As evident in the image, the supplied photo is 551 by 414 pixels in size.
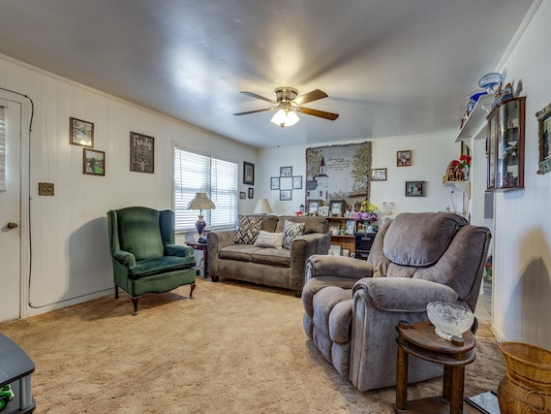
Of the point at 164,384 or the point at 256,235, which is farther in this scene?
the point at 256,235

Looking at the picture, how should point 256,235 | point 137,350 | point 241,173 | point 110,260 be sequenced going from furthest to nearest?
point 241,173 > point 256,235 > point 110,260 > point 137,350

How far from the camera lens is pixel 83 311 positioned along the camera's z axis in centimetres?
278

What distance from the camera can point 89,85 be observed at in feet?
9.80

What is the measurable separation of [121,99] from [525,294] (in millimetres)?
4168

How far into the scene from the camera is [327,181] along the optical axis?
211 inches

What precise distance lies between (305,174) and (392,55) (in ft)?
11.0

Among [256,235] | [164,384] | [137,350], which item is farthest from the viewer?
[256,235]

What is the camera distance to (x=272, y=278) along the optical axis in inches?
137

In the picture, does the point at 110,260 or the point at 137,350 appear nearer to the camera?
the point at 137,350

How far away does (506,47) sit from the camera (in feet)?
7.07

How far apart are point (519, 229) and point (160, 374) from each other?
256 cm

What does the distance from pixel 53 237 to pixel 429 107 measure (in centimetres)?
438

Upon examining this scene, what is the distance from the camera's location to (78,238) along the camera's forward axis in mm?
3041

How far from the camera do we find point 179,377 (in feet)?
5.74

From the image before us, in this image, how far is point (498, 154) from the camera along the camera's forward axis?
208cm

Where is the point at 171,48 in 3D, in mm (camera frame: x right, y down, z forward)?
(-809, -1232, 2224)

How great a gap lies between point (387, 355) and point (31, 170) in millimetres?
3292

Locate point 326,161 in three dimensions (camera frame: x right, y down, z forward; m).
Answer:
(0.97, -0.86, 5.37)

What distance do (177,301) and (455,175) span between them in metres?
3.81

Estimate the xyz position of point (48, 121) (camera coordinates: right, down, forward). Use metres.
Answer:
(-2.20, -0.83, 2.77)

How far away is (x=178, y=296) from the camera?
3299 mm

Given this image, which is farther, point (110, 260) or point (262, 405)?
point (110, 260)
